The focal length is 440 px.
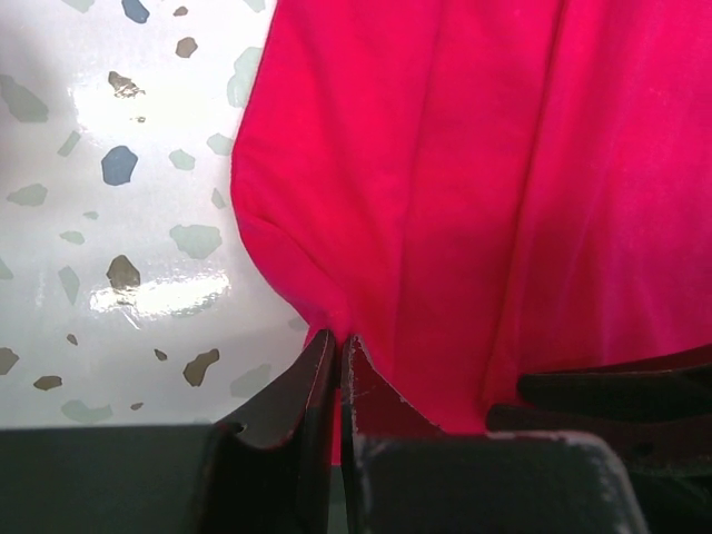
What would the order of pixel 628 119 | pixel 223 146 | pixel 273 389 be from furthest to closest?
pixel 628 119 > pixel 223 146 > pixel 273 389

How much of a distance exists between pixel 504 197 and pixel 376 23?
0.090 metres

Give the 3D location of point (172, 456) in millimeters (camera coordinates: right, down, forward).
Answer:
(-14, 14, 32)

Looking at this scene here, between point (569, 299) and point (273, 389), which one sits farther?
point (569, 299)

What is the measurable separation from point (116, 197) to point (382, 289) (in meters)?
0.112

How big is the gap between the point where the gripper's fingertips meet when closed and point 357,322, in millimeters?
36

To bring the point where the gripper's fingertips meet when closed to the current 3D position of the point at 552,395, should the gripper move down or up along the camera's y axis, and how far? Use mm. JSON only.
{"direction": "down", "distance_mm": 31}

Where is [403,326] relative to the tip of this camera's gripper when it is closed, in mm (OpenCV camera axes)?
(26, 1, 47)

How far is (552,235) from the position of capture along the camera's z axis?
0.643ft

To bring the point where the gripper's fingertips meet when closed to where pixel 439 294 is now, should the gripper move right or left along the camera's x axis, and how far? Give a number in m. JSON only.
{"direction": "right", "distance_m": 0.043}

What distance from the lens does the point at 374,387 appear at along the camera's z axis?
3.72 inches

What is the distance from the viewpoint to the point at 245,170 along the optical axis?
0.557 ft

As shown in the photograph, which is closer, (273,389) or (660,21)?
(273,389)

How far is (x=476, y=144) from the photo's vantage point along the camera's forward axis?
0.188 m

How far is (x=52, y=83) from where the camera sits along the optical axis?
0.157 m

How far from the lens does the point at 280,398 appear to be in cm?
8.9

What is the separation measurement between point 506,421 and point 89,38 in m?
0.220

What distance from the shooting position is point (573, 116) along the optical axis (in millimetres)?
191

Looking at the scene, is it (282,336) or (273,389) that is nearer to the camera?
(273,389)

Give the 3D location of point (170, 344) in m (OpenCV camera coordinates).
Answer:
(-0.081, 0.031, 0.182)

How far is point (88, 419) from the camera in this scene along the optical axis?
0.595 ft

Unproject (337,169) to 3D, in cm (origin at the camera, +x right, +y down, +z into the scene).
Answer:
(-1.1, -4.2, 17.9)

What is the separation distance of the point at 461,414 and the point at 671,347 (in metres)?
0.112

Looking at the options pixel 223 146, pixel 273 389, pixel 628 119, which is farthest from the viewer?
pixel 628 119

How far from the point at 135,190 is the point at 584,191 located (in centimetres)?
19.1

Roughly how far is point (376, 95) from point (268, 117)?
0.045 m

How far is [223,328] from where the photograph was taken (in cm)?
18.4
